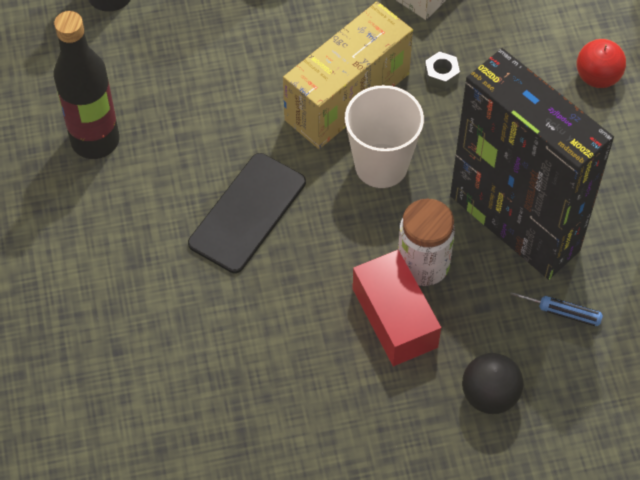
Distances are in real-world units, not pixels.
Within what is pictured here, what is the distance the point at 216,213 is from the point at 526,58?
0.445 meters

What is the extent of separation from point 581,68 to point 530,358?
0.385 metres

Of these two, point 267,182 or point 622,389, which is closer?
point 622,389

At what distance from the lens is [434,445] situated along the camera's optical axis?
67.54 inches

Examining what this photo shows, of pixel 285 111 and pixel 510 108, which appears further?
pixel 285 111

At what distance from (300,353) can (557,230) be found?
31.8 cm

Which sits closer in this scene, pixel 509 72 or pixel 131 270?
pixel 509 72

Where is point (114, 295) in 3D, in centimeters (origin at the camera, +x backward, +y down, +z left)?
(-180.7, 6.4, 23.6)

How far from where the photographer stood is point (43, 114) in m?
1.930

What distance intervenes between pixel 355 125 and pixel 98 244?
0.332 m

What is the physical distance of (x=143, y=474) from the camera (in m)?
1.699

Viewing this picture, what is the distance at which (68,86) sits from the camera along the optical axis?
5.817 feet

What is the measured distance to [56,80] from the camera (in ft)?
5.847

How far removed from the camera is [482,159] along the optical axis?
1.749 meters

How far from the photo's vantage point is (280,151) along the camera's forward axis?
190.3 centimetres

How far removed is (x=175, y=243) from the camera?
1840 mm

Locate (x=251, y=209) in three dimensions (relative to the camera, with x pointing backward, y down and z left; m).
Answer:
(-1.853, -0.036, 0.081)
